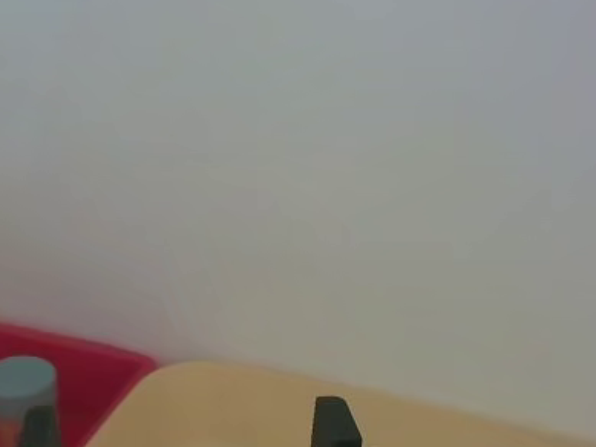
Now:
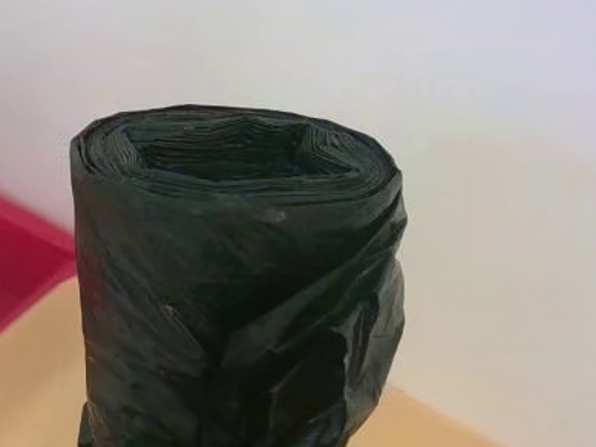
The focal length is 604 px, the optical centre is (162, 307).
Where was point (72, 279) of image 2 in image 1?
[149, 373]
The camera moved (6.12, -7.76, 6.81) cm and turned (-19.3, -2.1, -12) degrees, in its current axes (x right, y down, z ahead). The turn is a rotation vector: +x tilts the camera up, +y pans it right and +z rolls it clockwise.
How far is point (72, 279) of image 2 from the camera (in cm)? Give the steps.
Match in image 1: (149, 373)
Lens distortion: small
Corrected for the turn = (149, 373) rotated by (19.3, 2.1, 12) degrees = (179, 166)
Parallax in y = 166 - 279 = -113 px
Pixels from centre = 166 - 307 = -141 px
Depth = (focal length * move down - pixels from centre * move ahead) / parallax = (604 * (-7.76) - (-141) * 6.81) / (-113) = (-4687.04 - (-960.21)) / (-113) = -3726.83 / (-113) = 33.0 cm
